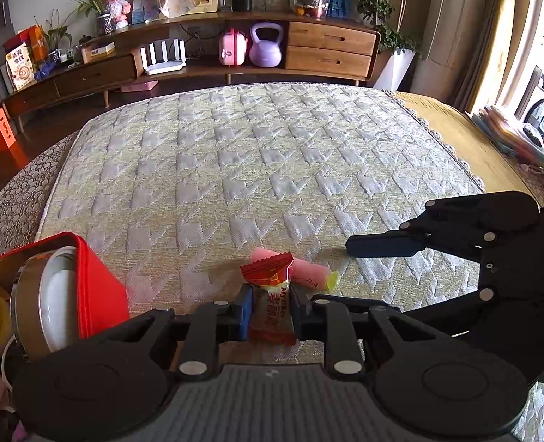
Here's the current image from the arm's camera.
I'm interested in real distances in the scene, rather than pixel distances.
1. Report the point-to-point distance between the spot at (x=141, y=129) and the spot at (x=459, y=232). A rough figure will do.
326 mm
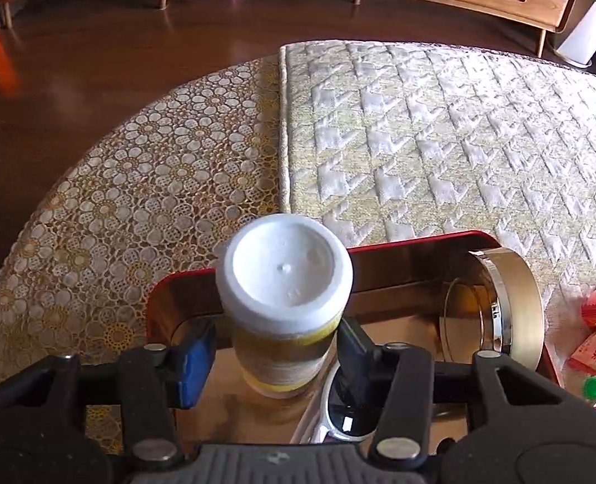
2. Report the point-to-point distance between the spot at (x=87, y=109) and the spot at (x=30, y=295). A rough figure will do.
1065 mm
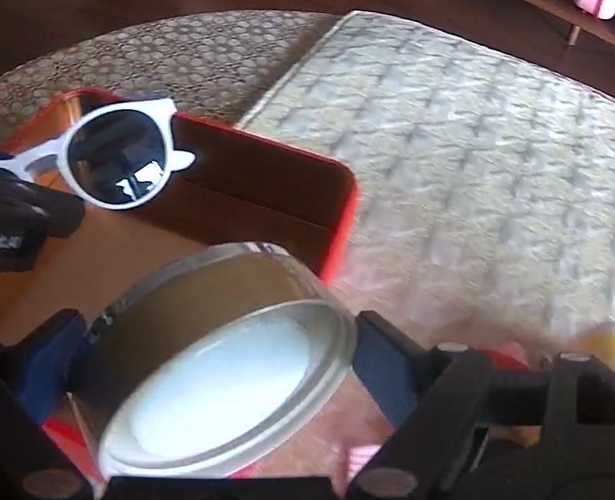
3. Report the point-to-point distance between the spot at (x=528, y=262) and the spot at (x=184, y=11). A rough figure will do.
1339 mm
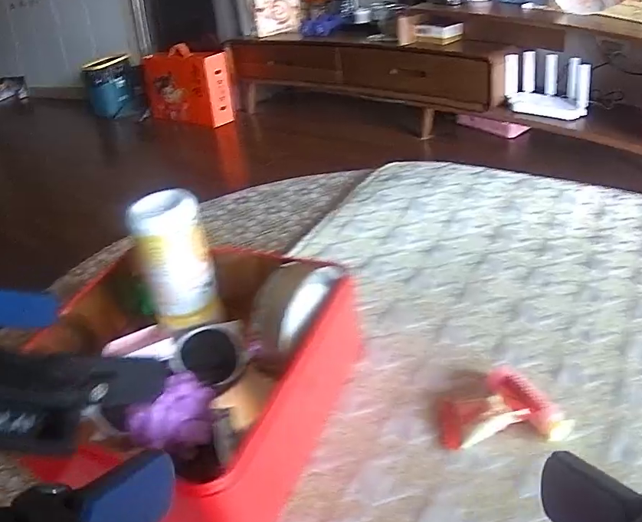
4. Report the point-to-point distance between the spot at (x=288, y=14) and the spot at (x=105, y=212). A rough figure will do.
1063 mm
